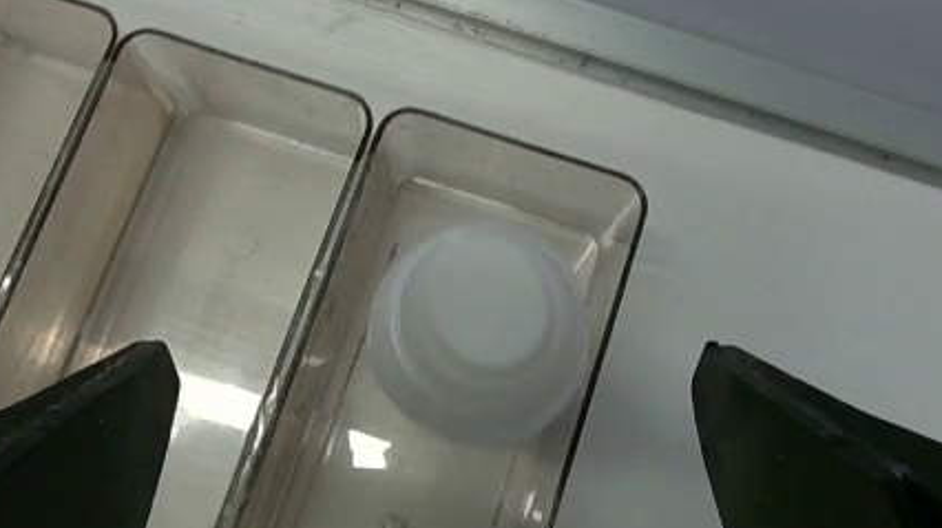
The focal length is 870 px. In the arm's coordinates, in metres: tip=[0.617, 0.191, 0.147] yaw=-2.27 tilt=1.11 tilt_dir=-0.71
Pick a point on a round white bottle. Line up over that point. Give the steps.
Round white bottle: pixel (478, 330)
Where the gripper would land: (428, 361)
Gap right in the picture ~ 0.008 m
Gap up in the picture ~ 0.003 m
Picture right, in the arm's axes = (cos(yaw), sin(yaw)) = (cos(-2.27), sin(-2.27)) = (-0.644, -0.765)
Picture up, in the arm's axes = (-sin(yaw), cos(yaw)) = (0.765, -0.644)
Move = gap right * picture right + gap up * picture up = 0.008 * (-0.644, -0.765) + 0.003 * (0.765, -0.644) = (-0.003, -0.008) m
New position = tip + move = (0.617, 0.191) + (-0.003, -0.008) = (0.614, 0.183) m
Length of the move = sqrt((-0.003)**2 + (-0.008)**2) = 0.009 m
Lined up before moving (within 0.02 m)? 0.009 < 0.02, so yes
